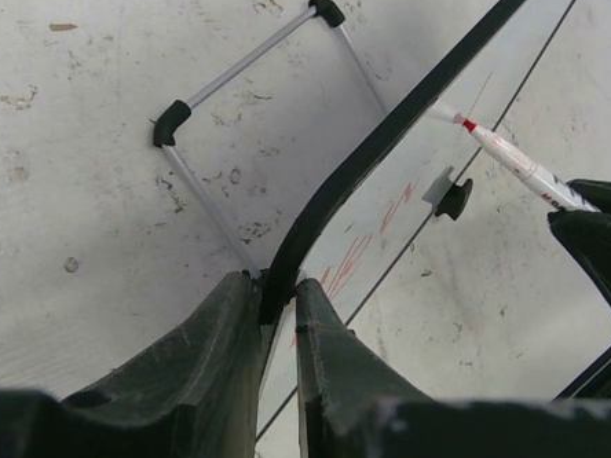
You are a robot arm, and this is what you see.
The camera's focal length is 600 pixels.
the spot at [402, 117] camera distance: 14 centimetres.
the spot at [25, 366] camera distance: 25 centimetres.
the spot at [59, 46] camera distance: 27 centimetres.
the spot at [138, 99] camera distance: 29 centimetres.
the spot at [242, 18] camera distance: 33 centimetres.
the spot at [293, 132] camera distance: 35 centimetres.
